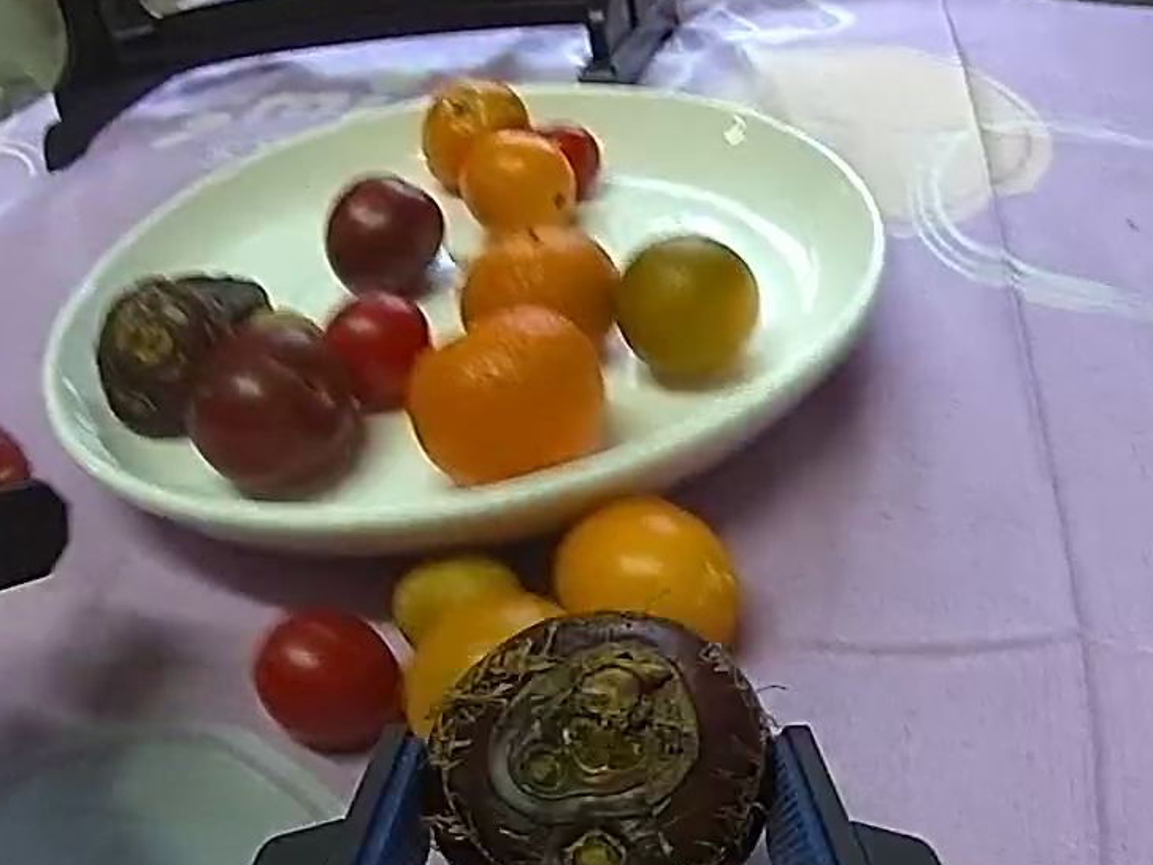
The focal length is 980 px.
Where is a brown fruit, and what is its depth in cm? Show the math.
Pixel: (598, 753)
Endpoints: (434, 774), (764, 782)
Span in pixels = sqrt((764 - 434)**2 + (782 - 774)**2) = 330 px
Physical span ~ 3.7 cm
Depth = focal length * physical span / span in pixels = 980 * 3.7 / 330 = 11.0 cm
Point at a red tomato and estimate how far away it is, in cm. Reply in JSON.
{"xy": [325, 673], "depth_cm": 18.3}
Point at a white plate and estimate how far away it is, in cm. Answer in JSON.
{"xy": [687, 165], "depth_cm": 34.2}
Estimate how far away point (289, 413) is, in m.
0.223
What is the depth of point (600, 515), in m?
0.199
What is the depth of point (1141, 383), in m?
0.246
